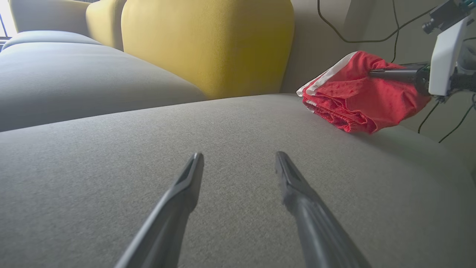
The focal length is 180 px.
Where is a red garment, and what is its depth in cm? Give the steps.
Position in the image: (364, 103)
Opposite edges: (339, 61), (385, 127)
Apparent span = sqrt((385 - 339)**2 + (127 - 61)**2) = 80 px
Physical span ~ 14.0 cm
Distance = focal length * physical span / apparent span = 180 * 14.0 / 80 = 31.5 cm
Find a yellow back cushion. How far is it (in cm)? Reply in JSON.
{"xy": [218, 41], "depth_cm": 53.5}
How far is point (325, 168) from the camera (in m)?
0.21
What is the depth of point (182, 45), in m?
0.66
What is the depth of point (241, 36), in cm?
52.4
